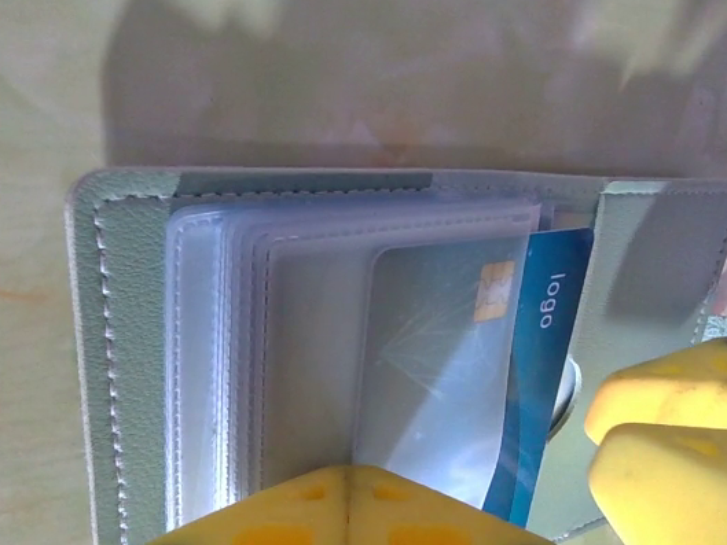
Operator: For the surface at 632,315 and the surface at 44,477, whose distance to the camera is larger?
Robot: I'd go with the surface at 632,315.
Operator: The grey-green holder at 121,374 — depth? (in millimetres) Roughly is fine.
Robot: Its depth is about 71mm.
Operator: What's the depth of the surface at 84,169 in this frame? (in millimetres) Roughly is fine.
Robot: 69mm or so.
